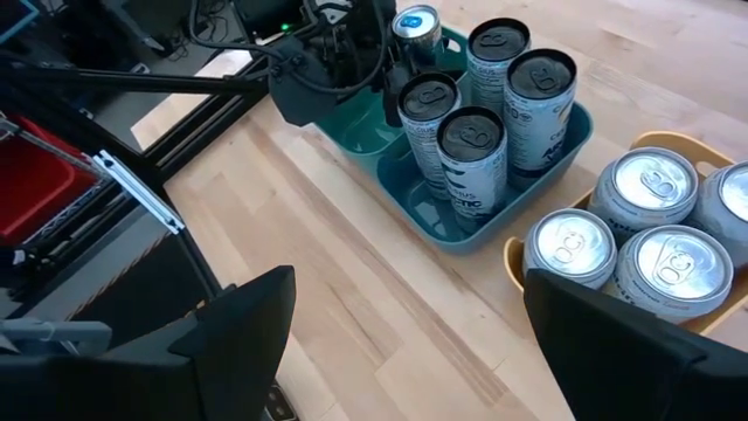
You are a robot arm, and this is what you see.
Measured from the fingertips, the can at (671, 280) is 9.3 in away.
